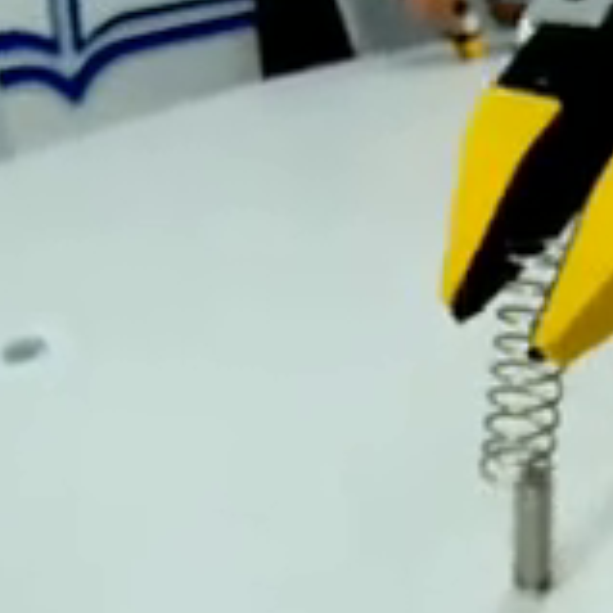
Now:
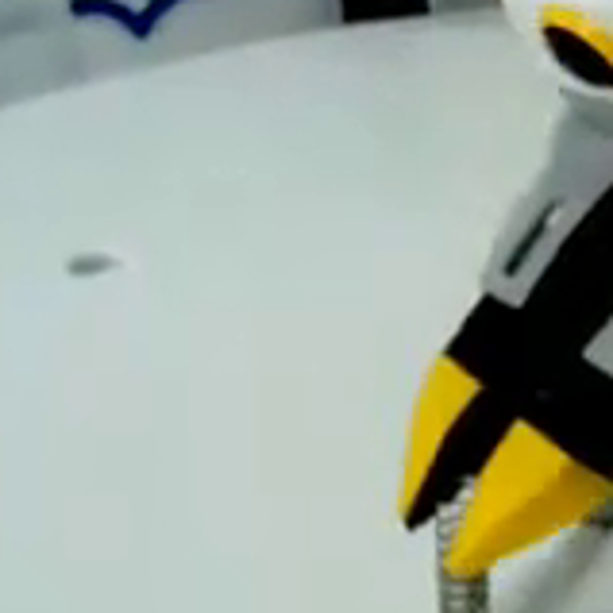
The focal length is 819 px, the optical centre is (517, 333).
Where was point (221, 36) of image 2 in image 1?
[153, 97]
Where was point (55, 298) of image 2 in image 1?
[4, 381]
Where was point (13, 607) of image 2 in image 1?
out of view
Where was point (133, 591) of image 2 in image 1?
out of view
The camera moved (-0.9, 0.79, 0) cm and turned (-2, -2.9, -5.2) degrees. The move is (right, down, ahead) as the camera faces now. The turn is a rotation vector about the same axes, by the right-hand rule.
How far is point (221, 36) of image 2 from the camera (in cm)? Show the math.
Same point in image 1: (153, 97)
Lens distortion: too large to triangulate
Depth by eye ~ 230.3 cm
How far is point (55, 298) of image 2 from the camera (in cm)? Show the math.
Same point in image 1: (4, 381)
Lens distortion: too large to triangulate
Depth by eye ~ 46.9 cm
